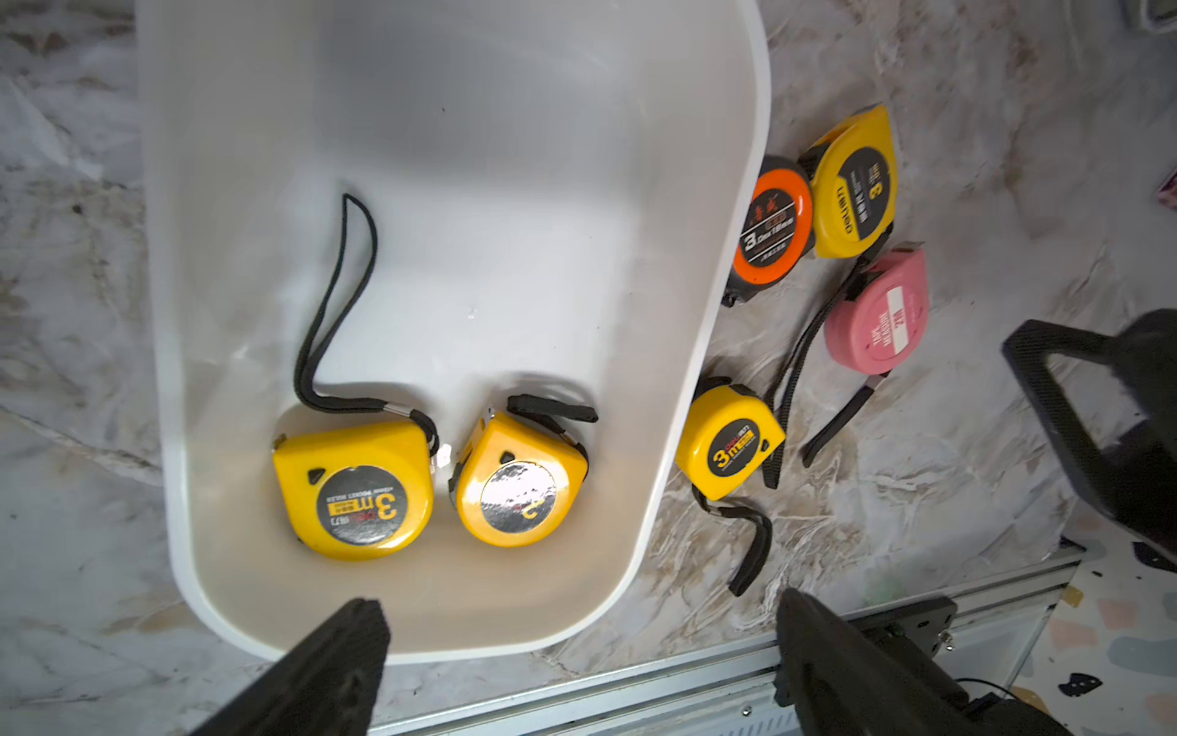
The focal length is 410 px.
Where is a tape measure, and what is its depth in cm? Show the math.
Location: (521, 471)
Edge pixels: (469, 440), (577, 494)
Apparent span = √((577 − 469)² + (494 − 440)²) = 121 px
Actual span ≈ 5.8 cm
Distance = focal length × actual span ÷ apparent span = 410 × 5.8 ÷ 121 = 19.7 cm
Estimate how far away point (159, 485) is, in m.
0.177
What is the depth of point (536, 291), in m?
0.195
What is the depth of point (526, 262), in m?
0.189
